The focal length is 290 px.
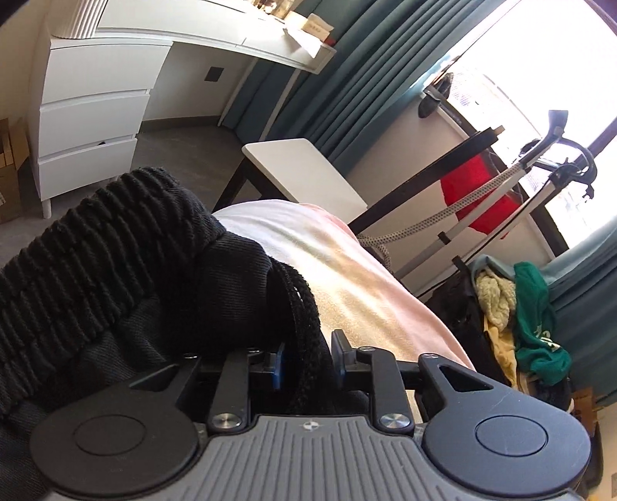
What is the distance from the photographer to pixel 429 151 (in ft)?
4.15

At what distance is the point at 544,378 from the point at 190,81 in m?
2.14

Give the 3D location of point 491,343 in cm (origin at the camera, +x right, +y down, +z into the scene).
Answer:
(70.3, 29.4, 97.1)

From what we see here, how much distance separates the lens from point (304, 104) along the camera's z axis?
4.455 feet

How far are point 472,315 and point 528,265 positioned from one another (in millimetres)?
409

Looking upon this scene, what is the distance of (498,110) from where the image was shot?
114.0 centimetres

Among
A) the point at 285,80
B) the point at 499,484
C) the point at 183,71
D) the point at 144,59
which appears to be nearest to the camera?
the point at 499,484

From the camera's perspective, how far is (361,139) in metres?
1.31

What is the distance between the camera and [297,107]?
1.38 metres

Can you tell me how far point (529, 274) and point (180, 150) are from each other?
1.76 metres

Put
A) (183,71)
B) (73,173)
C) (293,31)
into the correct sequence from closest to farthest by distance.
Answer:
(73,173), (293,31), (183,71)

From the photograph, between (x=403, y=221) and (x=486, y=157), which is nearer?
(x=486, y=157)

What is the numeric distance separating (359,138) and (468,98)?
679mm

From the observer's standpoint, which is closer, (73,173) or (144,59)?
(144,59)

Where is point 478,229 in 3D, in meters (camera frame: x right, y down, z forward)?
(0.638, -0.154, 0.989)

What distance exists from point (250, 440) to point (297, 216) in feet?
0.99

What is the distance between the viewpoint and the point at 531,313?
1028 mm

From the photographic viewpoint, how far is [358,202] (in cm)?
104.2

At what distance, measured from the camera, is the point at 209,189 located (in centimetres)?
123.7

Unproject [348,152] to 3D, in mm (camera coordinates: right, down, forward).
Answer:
(176, -583, 1374)

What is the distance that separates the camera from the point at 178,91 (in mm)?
1129

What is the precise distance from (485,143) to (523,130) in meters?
1.04
